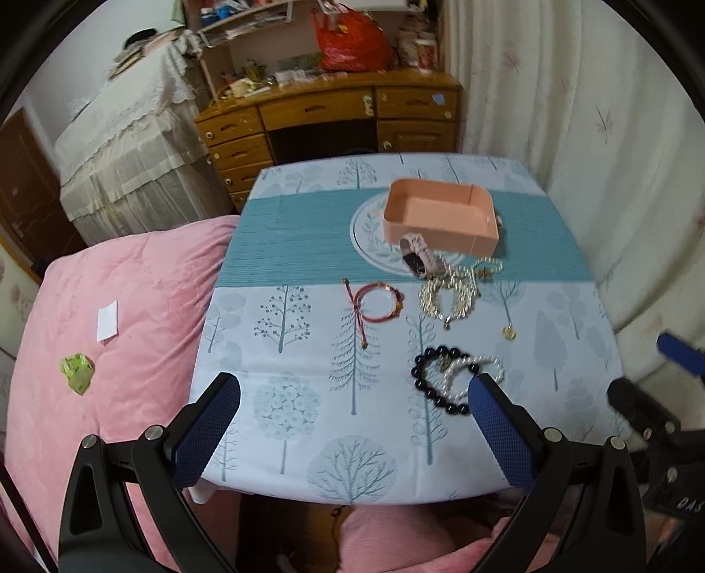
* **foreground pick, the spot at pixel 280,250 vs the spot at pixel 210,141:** spot at pixel 280,250
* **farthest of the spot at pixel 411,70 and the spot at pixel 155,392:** spot at pixel 411,70
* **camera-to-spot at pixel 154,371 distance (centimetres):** 49.0
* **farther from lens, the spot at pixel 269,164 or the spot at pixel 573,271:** spot at pixel 269,164
